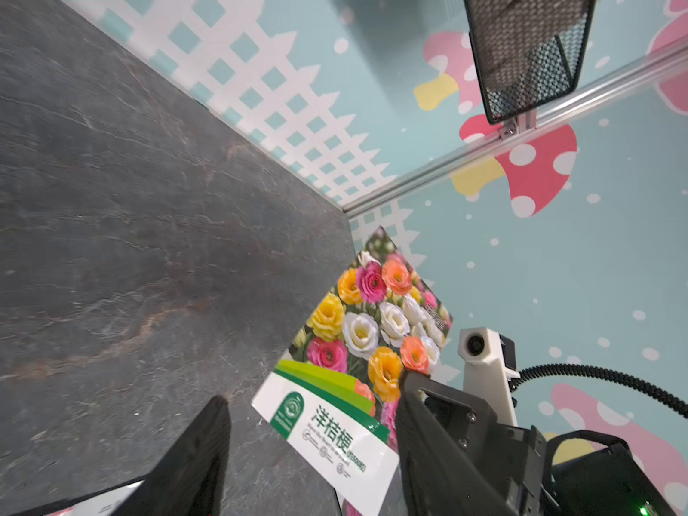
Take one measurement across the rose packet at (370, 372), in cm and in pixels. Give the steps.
Physical size ~ 18.0 cm
Edges: (310, 464), (427, 287)
Size in the image = sqrt((427 - 310)**2 + (464 - 287)**2) = 212 px
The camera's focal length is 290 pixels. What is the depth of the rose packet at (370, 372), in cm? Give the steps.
Depth = focal length * physical size / size in the image = 290 * 18.0 / 212 = 24.6 cm
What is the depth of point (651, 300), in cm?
47.3
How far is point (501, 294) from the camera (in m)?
0.596
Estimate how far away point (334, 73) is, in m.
0.468
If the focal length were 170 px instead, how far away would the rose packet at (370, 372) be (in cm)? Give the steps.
Depth = focal length * physical size / size in the image = 170 * 18.0 / 212 = 14.4 cm
